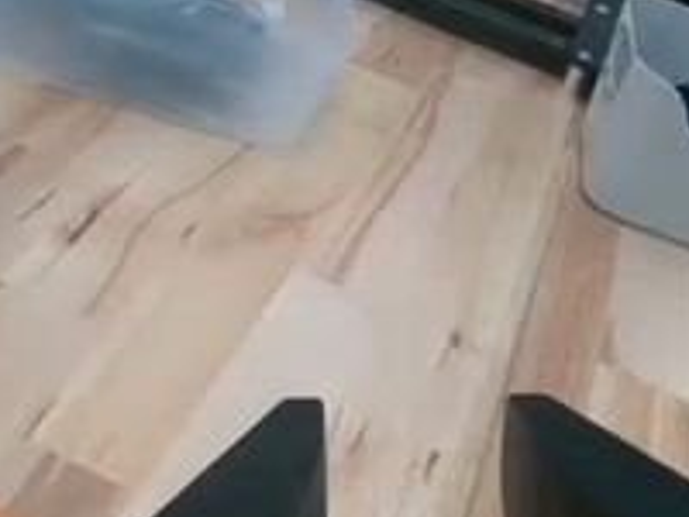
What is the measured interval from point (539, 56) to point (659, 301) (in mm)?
249

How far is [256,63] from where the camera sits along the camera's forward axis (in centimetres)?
51.9

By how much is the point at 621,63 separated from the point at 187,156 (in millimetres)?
241

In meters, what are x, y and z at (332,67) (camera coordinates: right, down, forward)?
(-0.006, -0.091, 0.532)

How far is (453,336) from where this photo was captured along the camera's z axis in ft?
1.520

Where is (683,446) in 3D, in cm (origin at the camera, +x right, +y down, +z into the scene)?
(13.5, 7.5, 44.9)

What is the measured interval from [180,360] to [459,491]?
0.109 metres

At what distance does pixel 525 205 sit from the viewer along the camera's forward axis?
0.574 meters

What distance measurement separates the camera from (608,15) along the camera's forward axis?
78.8cm

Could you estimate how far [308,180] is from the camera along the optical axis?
1.732 ft

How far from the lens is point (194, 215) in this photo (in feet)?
1.568

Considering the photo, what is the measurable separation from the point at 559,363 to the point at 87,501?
216 millimetres

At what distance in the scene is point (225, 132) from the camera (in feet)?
1.763

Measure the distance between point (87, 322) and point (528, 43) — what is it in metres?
0.426

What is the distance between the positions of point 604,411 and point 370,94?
0.250 m

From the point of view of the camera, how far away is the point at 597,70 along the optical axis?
70.0 centimetres

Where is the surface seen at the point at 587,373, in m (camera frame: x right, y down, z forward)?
(0.101, 0.048, 0.469)

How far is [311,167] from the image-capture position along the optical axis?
0.541 m
